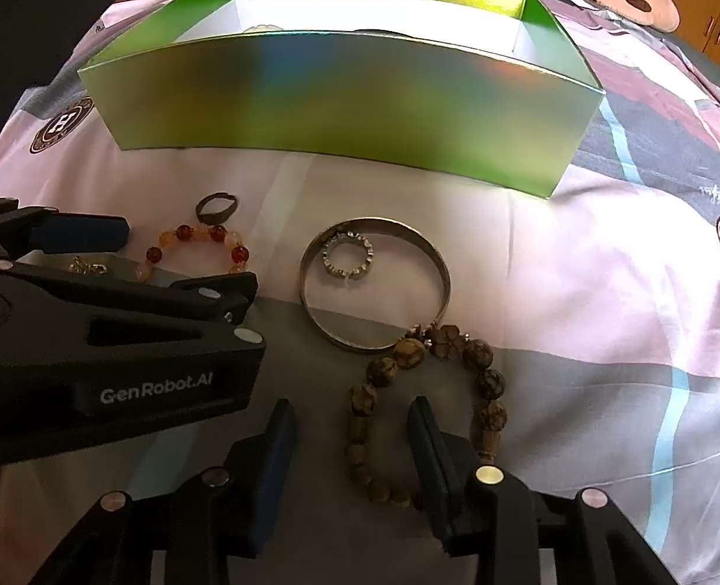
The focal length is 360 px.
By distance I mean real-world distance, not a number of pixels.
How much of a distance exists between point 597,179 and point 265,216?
19.4cm

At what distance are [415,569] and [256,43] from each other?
0.697 ft

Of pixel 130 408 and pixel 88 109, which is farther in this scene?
pixel 88 109

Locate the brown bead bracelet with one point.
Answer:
(492, 416)

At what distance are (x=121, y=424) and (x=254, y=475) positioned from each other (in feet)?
0.110

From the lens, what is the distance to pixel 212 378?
7.6 cm

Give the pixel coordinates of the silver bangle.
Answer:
[374,285]

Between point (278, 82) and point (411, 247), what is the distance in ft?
0.322

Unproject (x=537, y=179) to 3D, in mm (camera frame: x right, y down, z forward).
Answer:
(89, -58, 161)

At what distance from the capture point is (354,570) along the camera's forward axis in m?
0.095

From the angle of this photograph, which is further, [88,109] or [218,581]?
[88,109]

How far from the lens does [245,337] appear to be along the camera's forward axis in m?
0.083

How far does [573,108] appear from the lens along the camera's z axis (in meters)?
0.119

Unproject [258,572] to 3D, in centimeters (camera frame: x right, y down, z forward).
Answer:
(-3.5, 9.6, 9.3)

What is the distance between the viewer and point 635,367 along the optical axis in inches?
4.93

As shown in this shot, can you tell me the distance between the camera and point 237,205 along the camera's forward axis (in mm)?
166

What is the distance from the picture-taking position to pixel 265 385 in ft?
0.414

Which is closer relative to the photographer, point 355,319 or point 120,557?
point 120,557

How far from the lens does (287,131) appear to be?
17.1cm
